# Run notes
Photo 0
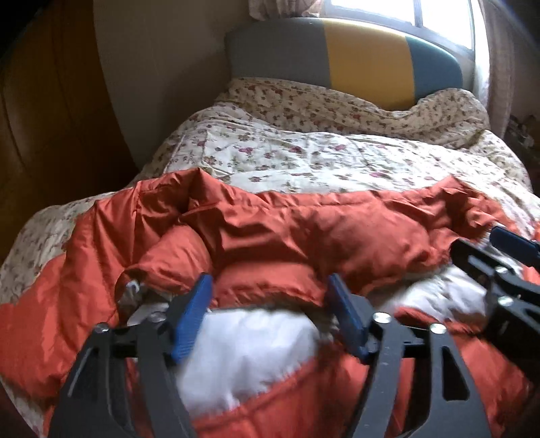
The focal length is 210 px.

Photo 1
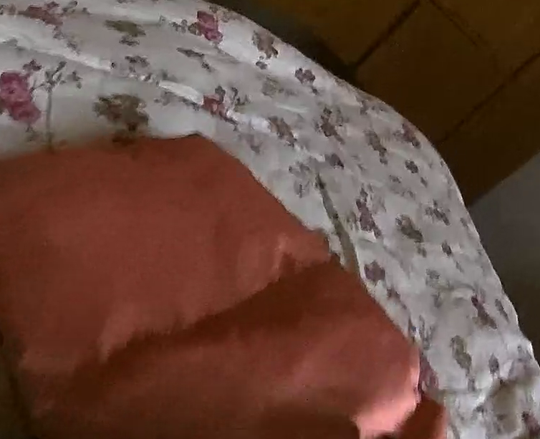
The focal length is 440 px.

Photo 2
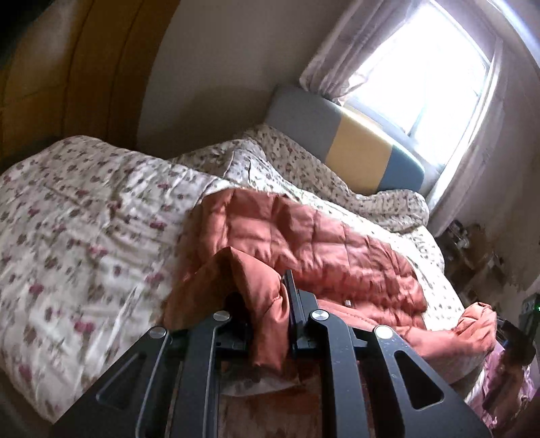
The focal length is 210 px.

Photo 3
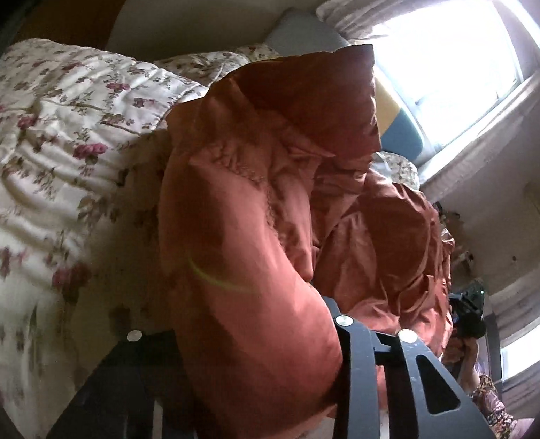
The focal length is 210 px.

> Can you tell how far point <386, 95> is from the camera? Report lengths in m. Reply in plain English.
Approximately 0.843 m.
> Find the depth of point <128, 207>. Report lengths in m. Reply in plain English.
Estimated at 0.127 m.
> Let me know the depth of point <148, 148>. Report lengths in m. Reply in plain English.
Somewhere near 0.163 m.
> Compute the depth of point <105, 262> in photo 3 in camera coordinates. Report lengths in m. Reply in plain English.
0.100 m.
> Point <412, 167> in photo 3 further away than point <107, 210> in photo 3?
yes
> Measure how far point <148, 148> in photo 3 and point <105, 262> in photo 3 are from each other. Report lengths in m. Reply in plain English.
The distance is about 0.110 m.
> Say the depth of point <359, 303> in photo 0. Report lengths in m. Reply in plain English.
Maybe 0.084 m.
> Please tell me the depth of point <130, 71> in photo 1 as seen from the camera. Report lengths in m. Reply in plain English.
Depth: 0.234 m.
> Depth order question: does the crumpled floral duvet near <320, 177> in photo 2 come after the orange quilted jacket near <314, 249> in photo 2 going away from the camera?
yes
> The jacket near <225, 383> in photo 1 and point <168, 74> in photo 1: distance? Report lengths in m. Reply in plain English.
It comes to 0.204 m.
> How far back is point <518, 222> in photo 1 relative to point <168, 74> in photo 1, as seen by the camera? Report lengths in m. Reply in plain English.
My estimate is 1.089 m.
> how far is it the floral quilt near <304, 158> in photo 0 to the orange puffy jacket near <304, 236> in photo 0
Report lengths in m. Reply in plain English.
They're about 0.293 m apart.
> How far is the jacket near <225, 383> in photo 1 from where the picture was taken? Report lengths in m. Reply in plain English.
I'd say 0.104 m.
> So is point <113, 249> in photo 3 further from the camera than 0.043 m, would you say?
yes
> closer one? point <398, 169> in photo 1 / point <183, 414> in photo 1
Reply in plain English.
That's point <183, 414> in photo 1.
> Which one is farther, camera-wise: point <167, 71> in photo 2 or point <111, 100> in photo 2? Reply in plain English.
Probably point <167, 71> in photo 2.
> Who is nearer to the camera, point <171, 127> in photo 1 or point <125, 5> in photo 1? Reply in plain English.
That would be point <171, 127> in photo 1.
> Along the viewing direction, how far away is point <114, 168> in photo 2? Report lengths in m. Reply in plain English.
I'd say 0.370 m.
